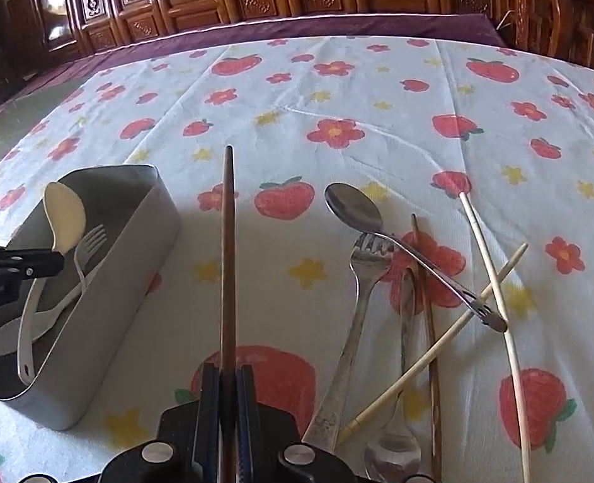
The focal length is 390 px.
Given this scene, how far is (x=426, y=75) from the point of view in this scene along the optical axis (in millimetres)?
454

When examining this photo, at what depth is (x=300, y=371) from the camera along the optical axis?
21.5 cm

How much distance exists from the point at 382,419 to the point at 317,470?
5.24 inches

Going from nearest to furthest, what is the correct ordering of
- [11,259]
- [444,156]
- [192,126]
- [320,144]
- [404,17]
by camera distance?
1. [11,259]
2. [444,156]
3. [320,144]
4. [192,126]
5. [404,17]

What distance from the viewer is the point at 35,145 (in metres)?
0.524

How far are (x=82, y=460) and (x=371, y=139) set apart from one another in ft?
1.166

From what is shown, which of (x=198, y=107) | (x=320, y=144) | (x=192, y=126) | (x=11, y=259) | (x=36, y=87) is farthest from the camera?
(x=36, y=87)

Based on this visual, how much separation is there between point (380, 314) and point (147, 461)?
0.611 ft

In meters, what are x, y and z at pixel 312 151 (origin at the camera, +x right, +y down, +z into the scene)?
(0.016, -0.085, 0.362)

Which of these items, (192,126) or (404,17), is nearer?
(192,126)

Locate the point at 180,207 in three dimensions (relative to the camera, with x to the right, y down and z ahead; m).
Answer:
(-0.102, -0.032, 0.333)

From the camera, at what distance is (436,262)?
25.5 cm

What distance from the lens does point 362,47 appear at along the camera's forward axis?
0.543 metres

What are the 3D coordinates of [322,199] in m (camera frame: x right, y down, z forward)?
(0.021, -0.034, 0.313)

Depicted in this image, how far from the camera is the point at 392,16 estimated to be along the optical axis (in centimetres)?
99.6

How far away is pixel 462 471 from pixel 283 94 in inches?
16.91

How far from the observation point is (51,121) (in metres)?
0.583

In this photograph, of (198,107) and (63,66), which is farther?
(63,66)

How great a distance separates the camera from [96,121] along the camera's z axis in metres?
0.520

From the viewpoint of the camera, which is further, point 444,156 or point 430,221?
point 444,156

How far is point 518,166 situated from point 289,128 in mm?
232

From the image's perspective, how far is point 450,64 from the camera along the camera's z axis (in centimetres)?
47.6

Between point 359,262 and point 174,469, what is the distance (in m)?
0.188
